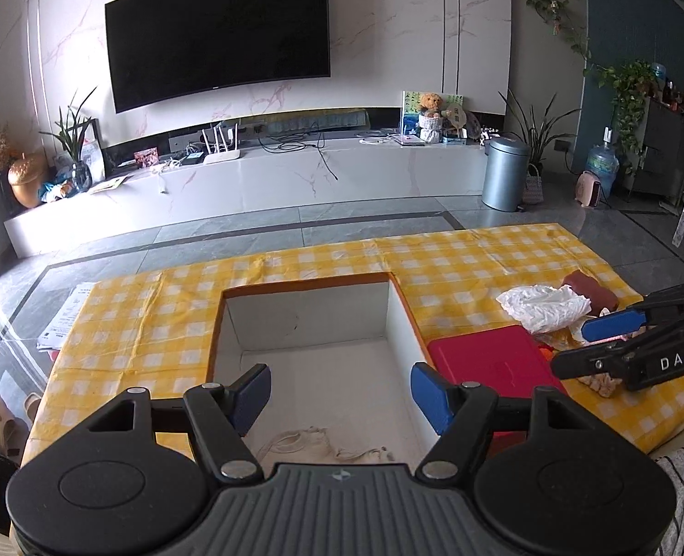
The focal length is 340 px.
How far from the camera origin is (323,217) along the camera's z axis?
1.695 metres

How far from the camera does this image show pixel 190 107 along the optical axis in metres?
1.592

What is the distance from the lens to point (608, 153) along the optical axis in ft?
6.295

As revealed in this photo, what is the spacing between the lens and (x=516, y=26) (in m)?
1.547

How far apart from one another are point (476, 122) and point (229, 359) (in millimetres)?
2072

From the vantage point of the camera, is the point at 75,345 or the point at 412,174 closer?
the point at 75,345

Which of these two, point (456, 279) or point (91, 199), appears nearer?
point (456, 279)

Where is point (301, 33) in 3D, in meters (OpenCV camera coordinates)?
(-0.201, -1.220, 1.388)

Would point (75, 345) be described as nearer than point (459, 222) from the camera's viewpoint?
Yes

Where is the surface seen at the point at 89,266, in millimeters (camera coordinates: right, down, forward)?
(-1305, -70, 1421)

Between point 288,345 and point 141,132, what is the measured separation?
183.0 centimetres

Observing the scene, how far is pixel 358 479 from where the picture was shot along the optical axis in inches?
2.24

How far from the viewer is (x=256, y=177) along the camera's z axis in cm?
166.2

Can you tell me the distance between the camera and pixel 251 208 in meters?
1.754

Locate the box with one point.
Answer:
(403, 322)

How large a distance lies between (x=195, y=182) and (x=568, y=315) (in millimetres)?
1698

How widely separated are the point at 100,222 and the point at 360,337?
183.6 cm

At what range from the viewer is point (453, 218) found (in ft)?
5.521

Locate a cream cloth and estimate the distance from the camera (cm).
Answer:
[303,443], 33.0 cm
